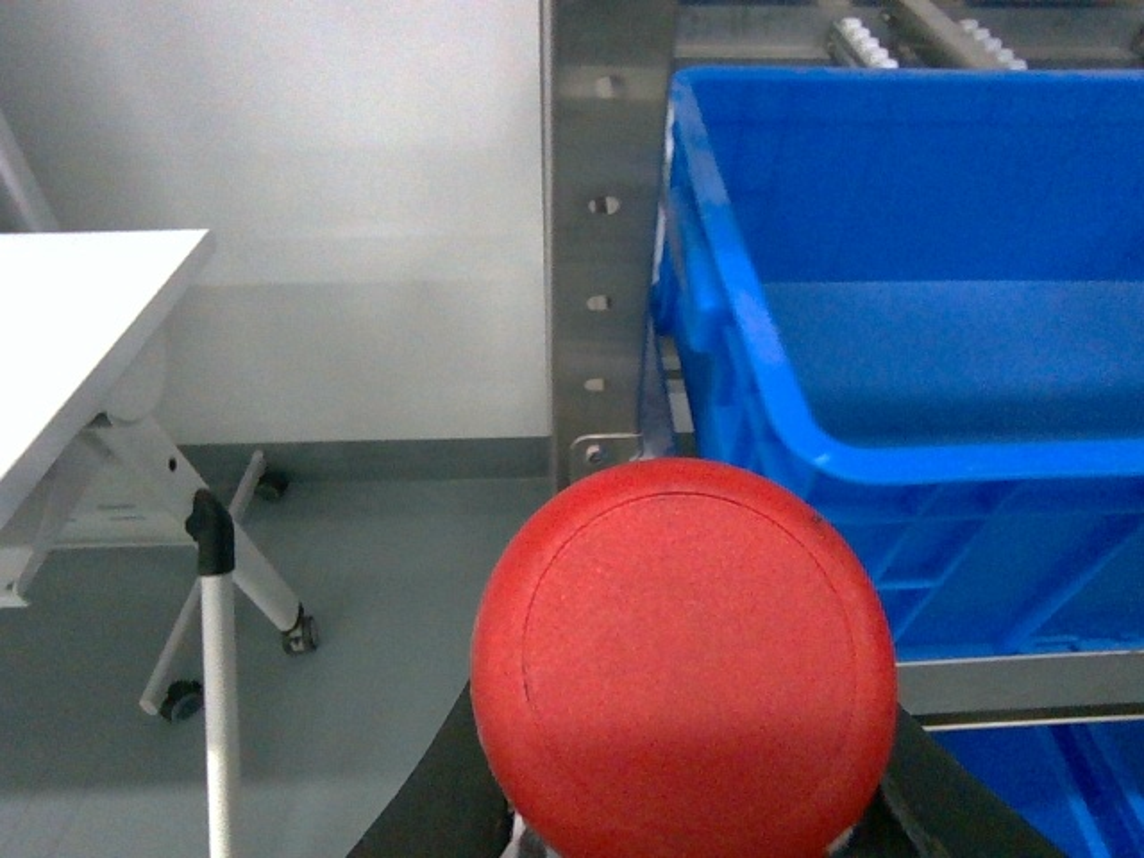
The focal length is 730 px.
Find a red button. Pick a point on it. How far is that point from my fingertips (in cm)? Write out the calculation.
Where the fingertips would meet: pixel (653, 616), depth ≈ 10.0 cm
Red button: pixel (683, 658), depth ≈ 6.1 cm
Ahead = object depth − fingertip depth = 6.1 − 10.0 = -3.9 cm
Right of the fingertips ≈ -0.1 cm
Down from the fingertips ≈ -0.5 cm
Total distance = √(ahead² + right² + down²) = √((-3.9)² + (-0.1)² + (-0.5)²) = 3.9 cm
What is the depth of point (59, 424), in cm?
55.2
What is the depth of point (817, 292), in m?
0.55
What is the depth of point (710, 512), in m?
0.07
